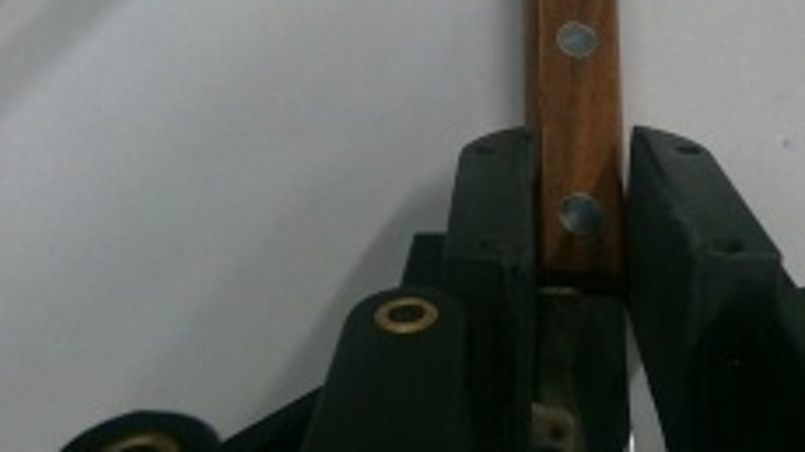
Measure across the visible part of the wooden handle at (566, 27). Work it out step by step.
Actual size ≈ 1.2 cm
Endpoints: (531, 29), (618, 26)
Size in the image = sqrt((618 - 531)^2 + (29 - 26)^2) = 87 px
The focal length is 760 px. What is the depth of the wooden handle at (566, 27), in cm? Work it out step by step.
Depth = focal length * actual size / size in the image = 760 * 1.2 / 87 = 10.5 cm
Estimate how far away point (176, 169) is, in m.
0.11
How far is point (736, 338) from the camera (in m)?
0.07
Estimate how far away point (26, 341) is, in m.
0.10
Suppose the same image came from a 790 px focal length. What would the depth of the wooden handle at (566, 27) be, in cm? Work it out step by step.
Depth = focal length * actual size / size in the image = 790 * 1.2 / 87 = 10.9 cm
